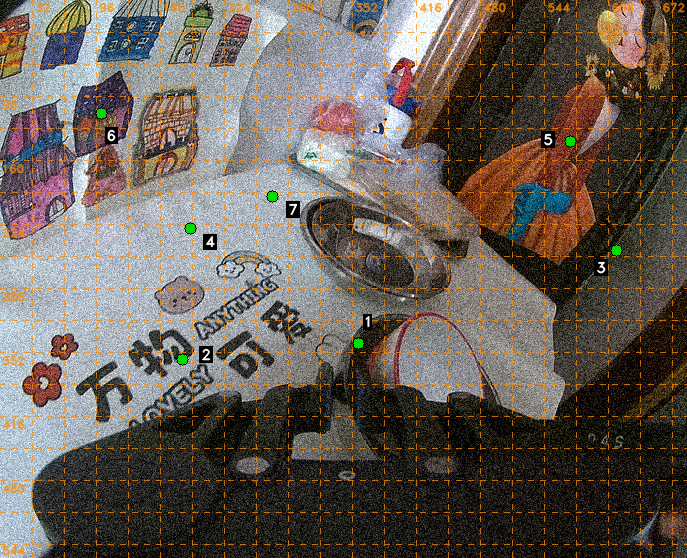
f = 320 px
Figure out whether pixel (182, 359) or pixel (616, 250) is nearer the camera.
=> pixel (182, 359)
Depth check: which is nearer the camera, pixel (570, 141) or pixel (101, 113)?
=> pixel (101, 113)
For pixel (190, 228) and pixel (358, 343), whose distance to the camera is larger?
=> pixel (190, 228)
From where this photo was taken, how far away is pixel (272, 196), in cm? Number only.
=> 37.3
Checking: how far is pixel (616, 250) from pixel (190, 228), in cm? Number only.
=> 173.6
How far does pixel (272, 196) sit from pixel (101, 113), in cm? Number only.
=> 23.2
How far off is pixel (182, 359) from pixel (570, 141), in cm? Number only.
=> 106.6
